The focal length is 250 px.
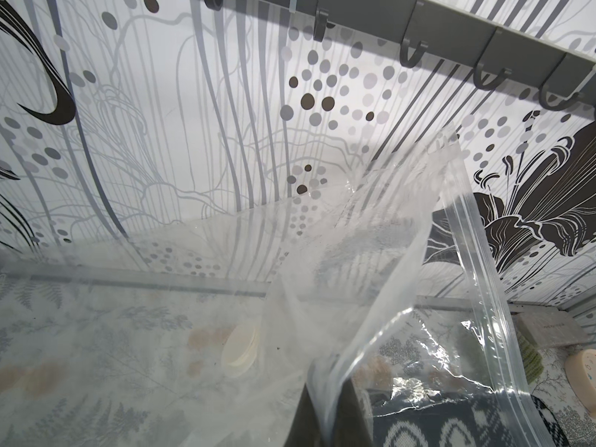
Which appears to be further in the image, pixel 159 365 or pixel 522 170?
pixel 159 365

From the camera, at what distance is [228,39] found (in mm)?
234

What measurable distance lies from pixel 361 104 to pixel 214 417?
41.4 cm

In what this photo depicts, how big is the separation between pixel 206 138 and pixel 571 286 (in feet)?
2.653

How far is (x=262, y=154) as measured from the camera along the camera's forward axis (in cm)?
31.4

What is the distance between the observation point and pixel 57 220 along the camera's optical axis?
397 mm

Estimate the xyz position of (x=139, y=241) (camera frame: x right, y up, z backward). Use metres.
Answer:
(-0.247, -0.027, -0.427)

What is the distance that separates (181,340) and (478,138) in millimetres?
493

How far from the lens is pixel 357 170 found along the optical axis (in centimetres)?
32.8

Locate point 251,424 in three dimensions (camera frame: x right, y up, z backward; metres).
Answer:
(-0.061, -0.256, -0.349)

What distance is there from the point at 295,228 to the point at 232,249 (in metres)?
0.116

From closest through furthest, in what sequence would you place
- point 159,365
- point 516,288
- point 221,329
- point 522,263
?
point 159,365
point 221,329
point 522,263
point 516,288

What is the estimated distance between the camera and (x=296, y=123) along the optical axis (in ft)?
0.937

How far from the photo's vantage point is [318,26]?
0.209 m

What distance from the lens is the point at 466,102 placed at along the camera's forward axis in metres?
0.262

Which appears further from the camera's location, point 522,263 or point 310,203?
point 522,263

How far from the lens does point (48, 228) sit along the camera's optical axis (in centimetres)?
40.7
